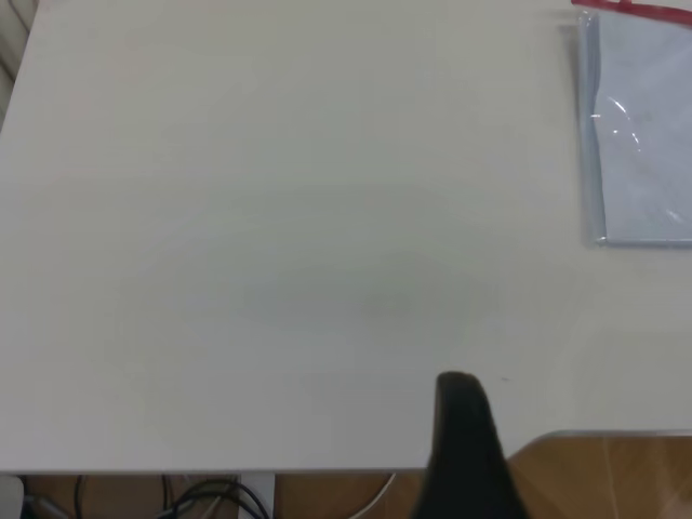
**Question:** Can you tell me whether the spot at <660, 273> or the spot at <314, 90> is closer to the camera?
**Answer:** The spot at <660, 273>

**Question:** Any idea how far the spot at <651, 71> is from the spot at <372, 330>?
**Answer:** 33.9 centimeters

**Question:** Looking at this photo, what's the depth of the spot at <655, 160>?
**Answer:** 54.1 centimeters

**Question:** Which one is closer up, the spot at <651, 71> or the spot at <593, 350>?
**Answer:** The spot at <593, 350>

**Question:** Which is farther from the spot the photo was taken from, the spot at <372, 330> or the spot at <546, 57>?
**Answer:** The spot at <546, 57>

